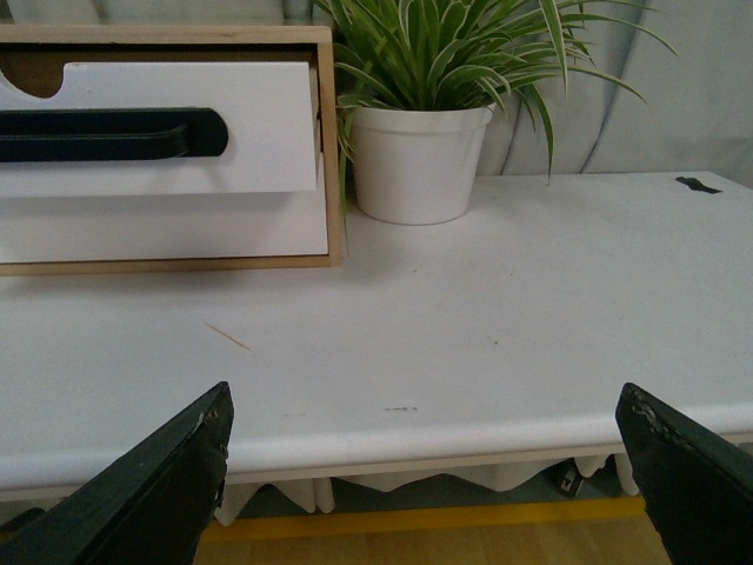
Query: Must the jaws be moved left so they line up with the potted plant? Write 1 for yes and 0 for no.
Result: 0
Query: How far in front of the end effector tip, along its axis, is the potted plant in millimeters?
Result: 416
